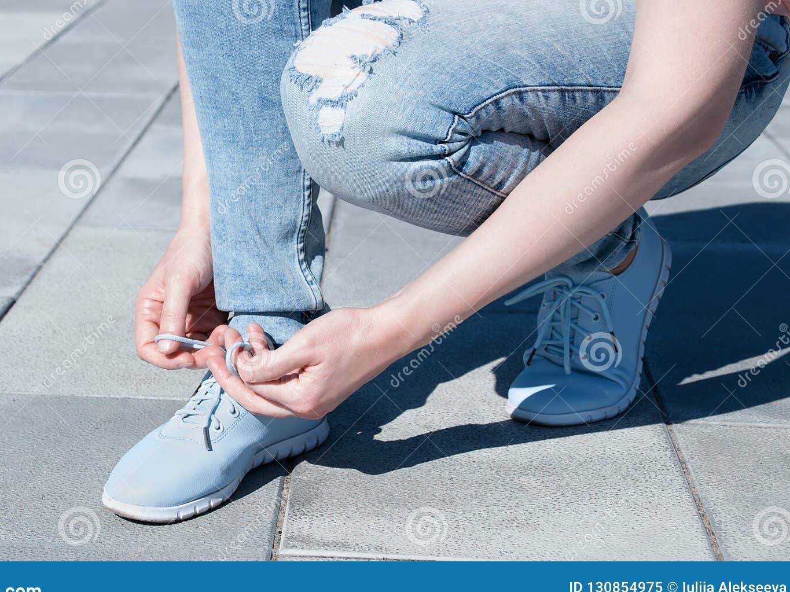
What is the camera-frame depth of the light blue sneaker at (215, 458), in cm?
142.1
